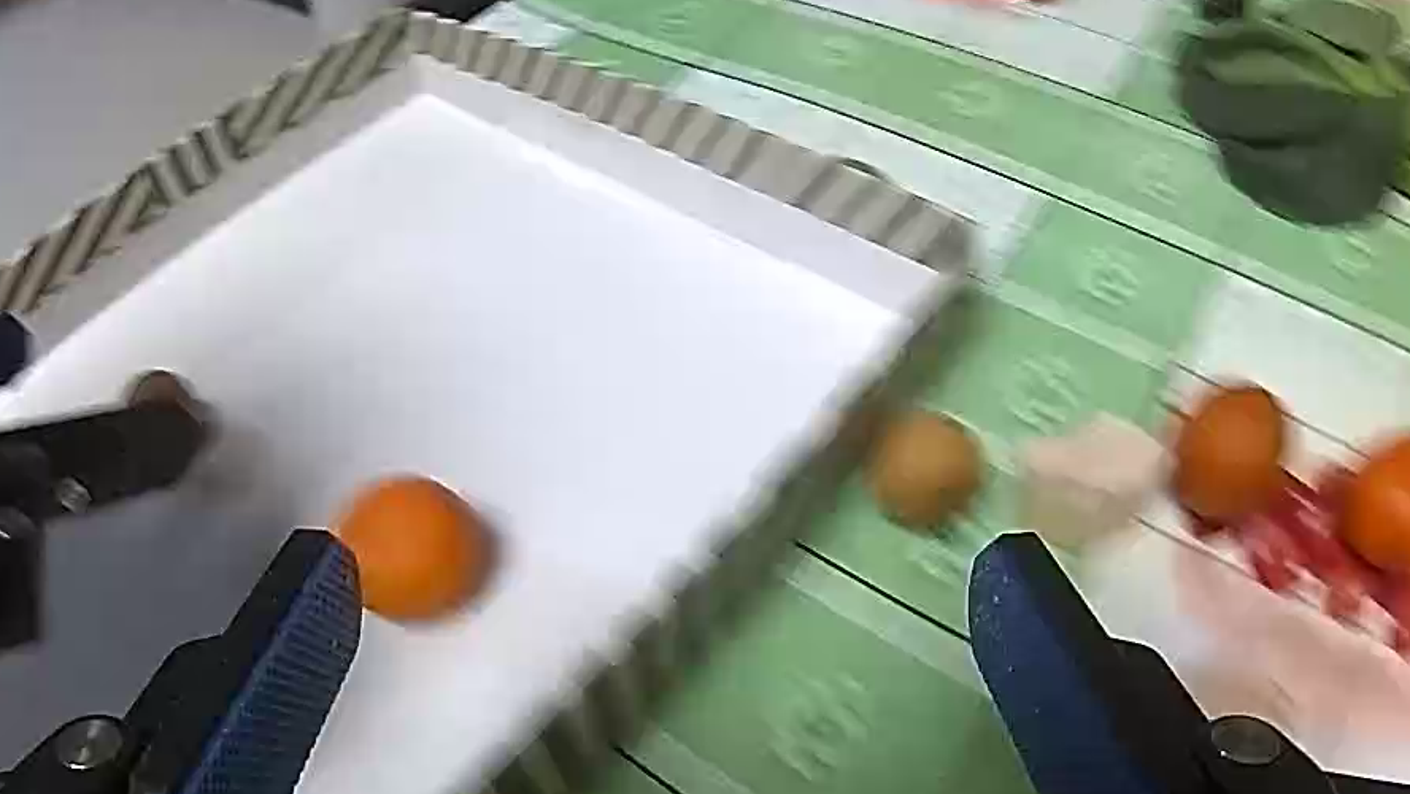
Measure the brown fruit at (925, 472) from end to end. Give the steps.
Real size ≈ 2.5 cm
Edge pixels: (891, 521), (961, 423)
Size in pixels = √((961 - 891)² + (521 - 423)²) = 120 px
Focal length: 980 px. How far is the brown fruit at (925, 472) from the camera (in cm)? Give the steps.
Distance from the camera = focal length · real size / size in pixels = 980 · 2.5 / 120 = 20.4 cm
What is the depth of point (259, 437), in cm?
23.9
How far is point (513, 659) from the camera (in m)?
0.19
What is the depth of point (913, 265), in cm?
23.4
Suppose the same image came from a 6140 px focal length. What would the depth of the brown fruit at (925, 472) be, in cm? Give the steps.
Distance from the camera = focal length · real size / size in pixels = 6140 · 2.5 / 120 = 127.9 cm
